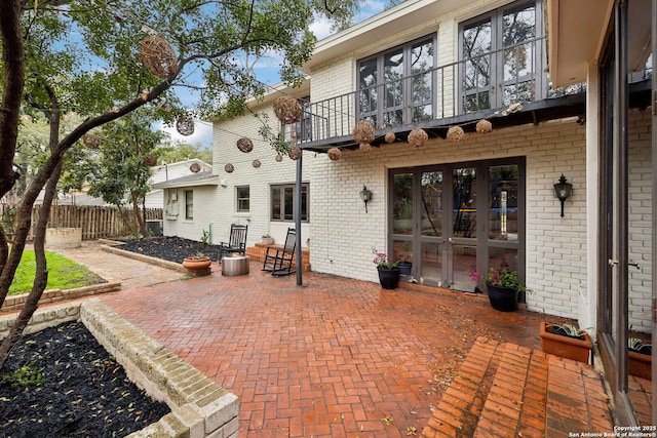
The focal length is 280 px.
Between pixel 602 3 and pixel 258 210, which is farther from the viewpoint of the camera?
pixel 258 210

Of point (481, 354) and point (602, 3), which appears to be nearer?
point (602, 3)

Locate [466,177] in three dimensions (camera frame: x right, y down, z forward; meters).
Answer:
(2.68, -0.80, 5.42)

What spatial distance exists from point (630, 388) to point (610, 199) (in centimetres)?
157

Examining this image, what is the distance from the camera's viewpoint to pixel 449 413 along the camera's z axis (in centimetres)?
215

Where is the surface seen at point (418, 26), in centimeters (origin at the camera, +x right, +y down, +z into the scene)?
(184, -395, 571)

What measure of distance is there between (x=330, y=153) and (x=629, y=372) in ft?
17.4

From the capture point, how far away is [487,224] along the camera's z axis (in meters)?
5.17

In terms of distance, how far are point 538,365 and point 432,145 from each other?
4165 millimetres

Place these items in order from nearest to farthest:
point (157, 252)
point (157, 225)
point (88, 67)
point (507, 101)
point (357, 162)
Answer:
point (88, 67) < point (507, 101) < point (357, 162) < point (157, 252) < point (157, 225)

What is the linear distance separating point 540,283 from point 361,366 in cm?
355

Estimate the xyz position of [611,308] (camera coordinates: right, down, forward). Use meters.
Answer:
(2.60, 0.82, 2.57)

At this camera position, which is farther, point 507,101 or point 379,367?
point 507,101

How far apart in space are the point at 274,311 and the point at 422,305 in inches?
102

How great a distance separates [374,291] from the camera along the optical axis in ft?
19.1

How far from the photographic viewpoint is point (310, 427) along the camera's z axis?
7.02ft

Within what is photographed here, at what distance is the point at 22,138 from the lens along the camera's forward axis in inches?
485

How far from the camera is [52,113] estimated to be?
2.97 m

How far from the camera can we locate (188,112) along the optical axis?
4719 mm

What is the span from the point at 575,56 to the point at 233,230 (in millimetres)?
8724

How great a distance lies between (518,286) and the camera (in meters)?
4.57

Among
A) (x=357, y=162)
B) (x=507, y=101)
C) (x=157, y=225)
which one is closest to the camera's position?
(x=507, y=101)

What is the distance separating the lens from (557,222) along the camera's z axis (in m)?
4.45
